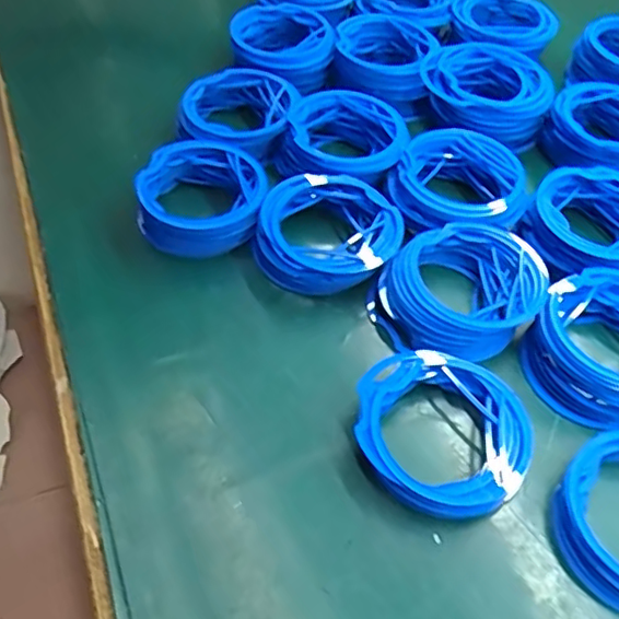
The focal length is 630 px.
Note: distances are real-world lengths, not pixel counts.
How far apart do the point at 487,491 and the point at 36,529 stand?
976 mm

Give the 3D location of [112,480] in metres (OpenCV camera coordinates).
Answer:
(-0.113, 0.098, 0.364)

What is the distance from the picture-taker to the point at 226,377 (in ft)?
1.343

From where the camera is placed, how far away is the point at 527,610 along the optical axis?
332 millimetres

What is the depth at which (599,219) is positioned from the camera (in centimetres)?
52.5

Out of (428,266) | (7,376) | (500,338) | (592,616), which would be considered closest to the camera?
(592,616)

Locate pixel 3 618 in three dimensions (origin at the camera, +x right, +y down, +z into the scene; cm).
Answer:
(-48.8, 49.4, 101.2)

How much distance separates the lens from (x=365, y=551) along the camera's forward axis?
35.3 cm

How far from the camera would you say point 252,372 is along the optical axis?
417 millimetres

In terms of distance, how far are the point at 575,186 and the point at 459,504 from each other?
28.0cm

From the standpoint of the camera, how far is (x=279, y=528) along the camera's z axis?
357 mm

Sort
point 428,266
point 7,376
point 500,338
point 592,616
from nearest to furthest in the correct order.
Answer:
point 592,616, point 500,338, point 428,266, point 7,376

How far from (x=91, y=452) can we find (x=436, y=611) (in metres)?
0.214

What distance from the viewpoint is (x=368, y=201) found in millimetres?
489

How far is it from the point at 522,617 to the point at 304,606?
0.114 meters

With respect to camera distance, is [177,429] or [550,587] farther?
[177,429]

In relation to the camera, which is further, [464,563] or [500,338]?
[500,338]

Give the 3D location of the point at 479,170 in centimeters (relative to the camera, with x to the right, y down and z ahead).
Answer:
(14.0, -11.5, 52.1)

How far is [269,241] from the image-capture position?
0.457 meters

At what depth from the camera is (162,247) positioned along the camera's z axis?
1.515 feet

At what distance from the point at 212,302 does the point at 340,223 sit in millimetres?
139

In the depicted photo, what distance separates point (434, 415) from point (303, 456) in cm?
8.8
